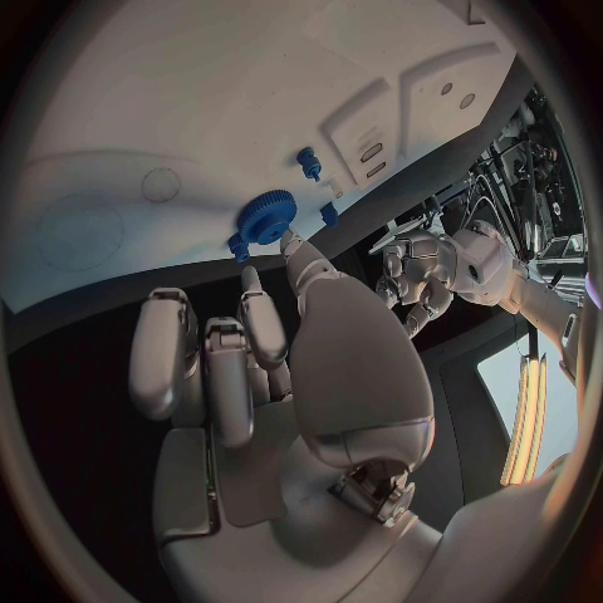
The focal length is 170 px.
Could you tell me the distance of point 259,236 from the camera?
0.496 ft

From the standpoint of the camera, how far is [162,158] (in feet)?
0.18

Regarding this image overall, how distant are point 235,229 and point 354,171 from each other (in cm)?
12.9

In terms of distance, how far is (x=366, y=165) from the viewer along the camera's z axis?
0.463 feet

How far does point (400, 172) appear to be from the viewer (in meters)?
0.20

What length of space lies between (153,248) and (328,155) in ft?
0.51

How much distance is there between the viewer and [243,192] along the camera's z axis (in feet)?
0.38

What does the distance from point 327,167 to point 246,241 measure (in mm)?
96

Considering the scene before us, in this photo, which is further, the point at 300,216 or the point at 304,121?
the point at 300,216

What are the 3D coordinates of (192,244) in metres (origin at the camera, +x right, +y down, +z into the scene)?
(-0.095, -0.042, 0.135)

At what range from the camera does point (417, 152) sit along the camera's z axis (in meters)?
0.15

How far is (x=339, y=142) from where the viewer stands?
10.1 centimetres

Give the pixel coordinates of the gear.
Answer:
(264, 217)

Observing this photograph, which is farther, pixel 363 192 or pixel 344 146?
pixel 363 192

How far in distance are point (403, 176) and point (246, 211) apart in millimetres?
254

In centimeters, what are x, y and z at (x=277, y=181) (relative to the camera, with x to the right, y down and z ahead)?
(-1.6, -7.8, 12.5)

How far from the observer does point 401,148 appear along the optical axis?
13.6 centimetres
